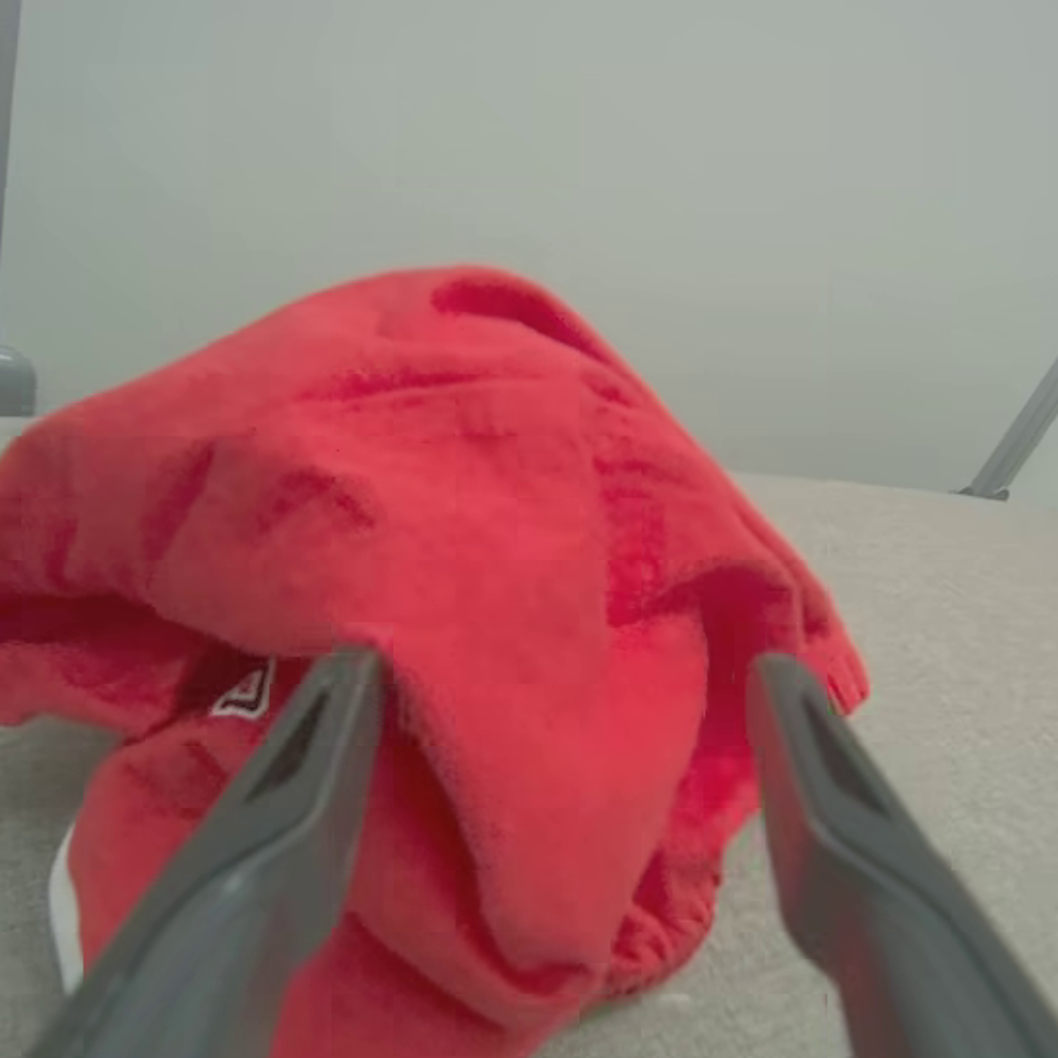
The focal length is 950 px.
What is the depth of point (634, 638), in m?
0.144
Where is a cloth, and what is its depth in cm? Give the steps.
Position in the image: (402, 479)
Opposite edges: (64, 412), (594, 1001)
Size in pixels = √((594 - 64)² + (1001 - 412)²) = 792 px
Real size ≈ 11.4 cm
Depth = focal length · real size / size in pixels = 950 · 11.4 / 792 = 13.7 cm
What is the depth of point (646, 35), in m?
0.608
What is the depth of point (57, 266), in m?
0.530
